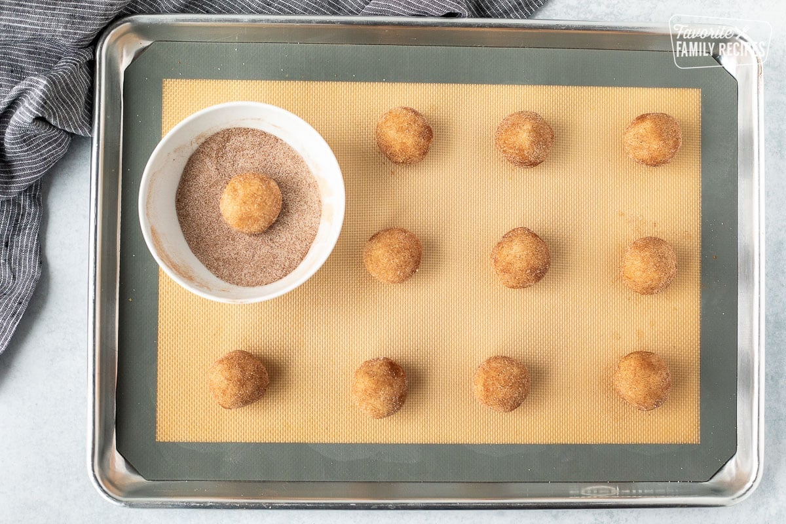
Guess how far the cookie dough ball located at (x=251, y=203) is from the lens. Use mm. Just the number.
489

What's the camera's distance to the white ceramic bowl located at (x=169, y=181)? Use mm. Just the number.
503

dist the cookie dough ball located at (x=251, y=203) to the silicone baking mat located at (x=445, y=272)? Use mm. Just the number.
142

In this picture, how far from the camera is the bowl rim located at (x=331, y=229)? Use mm. Just the number.
498

I'd like the distance from the camera to the metal baking tray rim located at (x=422, y=496). Use mm. Just the number.
536

Along the viewing direction, how far away is the silicone baking mat located at (x=445, y=272)? Use mm. Just the number.
540

So how far away from us is the baking sheet located at (x=428, y=457) in this picture? Use mm. Just the number.
536

I'm wondering how far the baking sheet located at (x=428, y=457) is from the white ceramic bowl located at (x=169, y=181). Use mm. Just the number.
252

